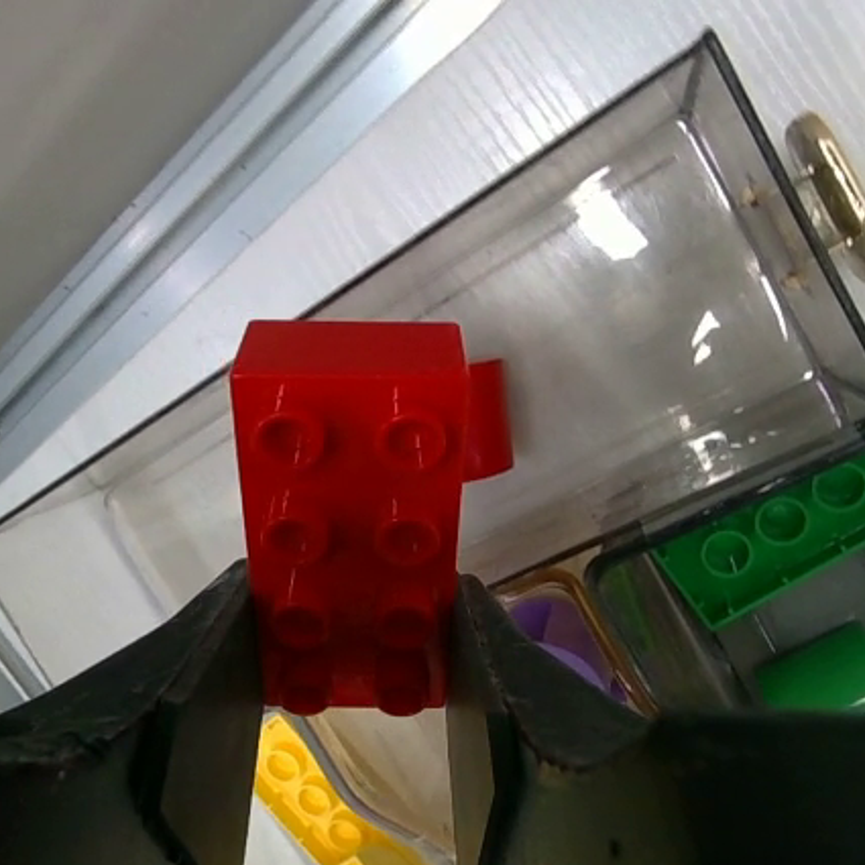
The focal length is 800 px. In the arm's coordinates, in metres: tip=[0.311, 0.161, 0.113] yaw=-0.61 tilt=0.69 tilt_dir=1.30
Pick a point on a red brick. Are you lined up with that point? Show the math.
Red brick: pixel (349, 489)
Going straight down, the gripper lands at: (356, 585)
Error right in the picture ~ 0.007 m
Error up in the picture ~ 0.025 m
Picture right, in the arm's axes = (cos(yaw), sin(yaw)) = (cos(-0.61), sin(-0.61)) = (0.820, -0.573)
Picture up, in the arm's axes = (-sin(yaw), cos(yaw)) = (0.573, 0.820)
Move = error right * picture right + error up * picture up = 0.007 * (0.820, -0.573) + 0.025 * (0.573, 0.820) = (0.020, 0.016) m
Target = tip + move = (0.311, 0.161) + (0.020, 0.016) = (0.331, 0.177) m
Distance to move = sqrt(0.020**2 + 0.016**2) = 0.026 m
Lined up (within 0.02 m)? 0.026 >= 0.02, so no
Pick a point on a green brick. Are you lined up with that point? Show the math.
Green brick: pixel (786, 534)
Going straight down, the gripper lands at: (356, 585)
Error right in the picture ~ 0.090 m
Error up in the picture ~ -0.007 m, after correcting for the viewing angle (in raw pixels, the point is above the landing spot)
Picture right, in the arm's axes = (cos(yaw), sin(yaw)) = (cos(-0.61), sin(-0.61)) = (0.820, -0.573)
Picture up, in the arm's axes = (-sin(yaw), cos(yaw)) = (0.573, 0.820)
Move = error right * picture right + error up * picture up = 0.090 * (0.820, -0.573) + (-0.007) * (0.573, 0.820) = (0.070, -0.057) m
Target = tip + move = (0.311, 0.161) + (0.070, -0.057) = (0.381, 0.104) m
Distance to move = sqrt(0.070**2 + (-0.057)**2) = 0.090 m
Lined up (within 0.02 m)? 0.090 >= 0.02, so no
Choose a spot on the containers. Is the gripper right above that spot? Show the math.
Containers: pixel (715, 245)
Going straight down, the gripper lands at: (356, 585)
Error right in the picture ~ 0.067 m
Error up in the picture ~ 0.066 m
Picture right, in the arm's axes = (cos(yaw), sin(yaw)) = (cos(-0.61), sin(-0.61)) = (0.820, -0.573)
Picture up, in the arm's axes = (-sin(yaw), cos(yaw)) = (0.573, 0.820)
Move = error right * picture right + error up * picture up = 0.067 * (0.820, -0.573) + 0.066 * (0.573, 0.820) = (0.093, 0.016) m
Target = tip + move = (0.311, 0.161) + (0.093, 0.016) = (0.404, 0.177) m
Distance to move = sqrt(0.093**2 + 0.016**2) = 0.094 m
Lined up (within 0.02 m)? 0.094 >= 0.02, so no
